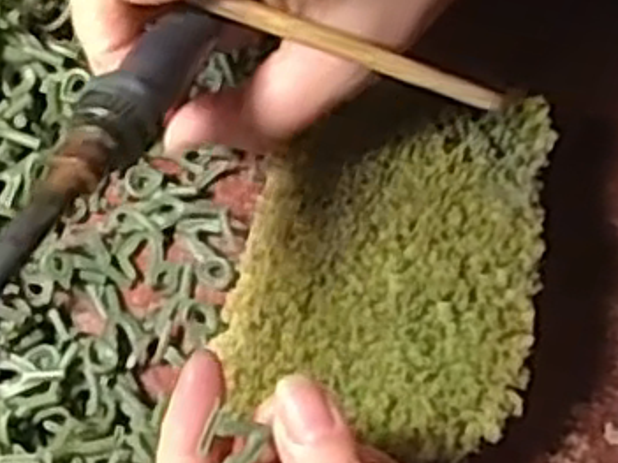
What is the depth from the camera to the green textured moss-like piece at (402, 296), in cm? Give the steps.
Edge pixels: (385, 83), (385, 451)
Real span parallel to the image plane ≈ 11.7 cm
Span in pixels = 451 - 83 = 368 px
Focal length ≈ 1100 px
Distance = focal length · real span / span in pixels = 1100 · 11.7 / 368 = 35.0 cm
